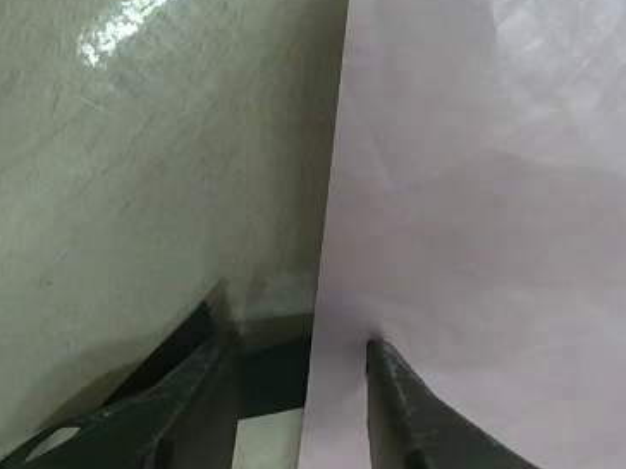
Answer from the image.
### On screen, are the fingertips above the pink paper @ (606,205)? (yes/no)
No.

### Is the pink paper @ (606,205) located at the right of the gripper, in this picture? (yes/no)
Yes.

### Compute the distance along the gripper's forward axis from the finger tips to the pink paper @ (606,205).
1 in ahead.

